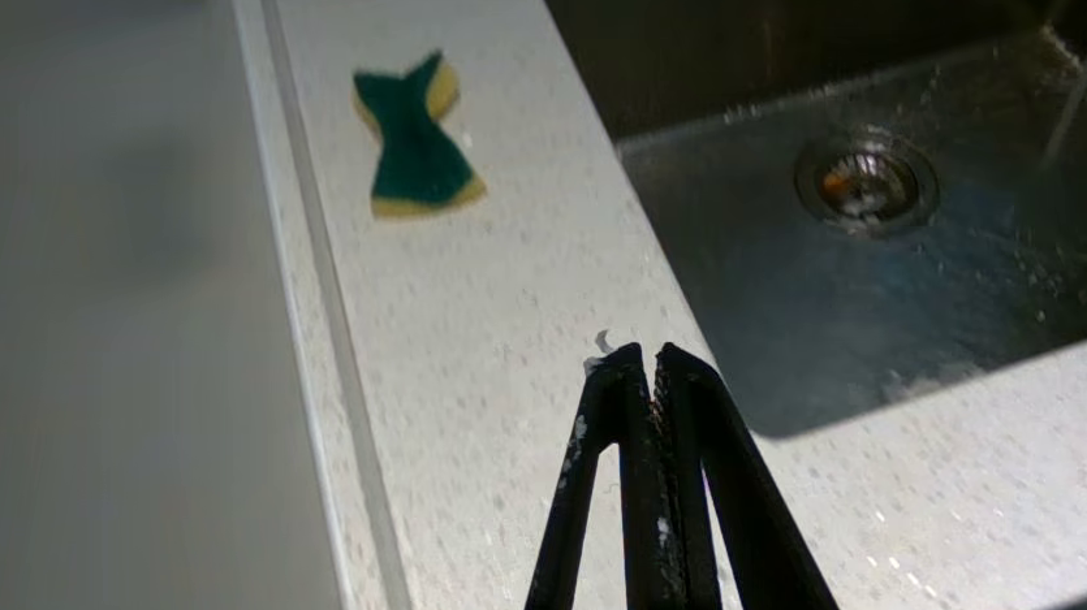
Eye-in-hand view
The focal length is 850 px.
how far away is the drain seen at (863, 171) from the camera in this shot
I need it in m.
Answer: about 0.697m
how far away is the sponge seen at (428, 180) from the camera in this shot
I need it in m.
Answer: about 0.404m
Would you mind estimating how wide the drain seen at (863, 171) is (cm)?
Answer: about 10.8cm
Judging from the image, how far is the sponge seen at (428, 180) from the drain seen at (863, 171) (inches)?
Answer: about 17.0in
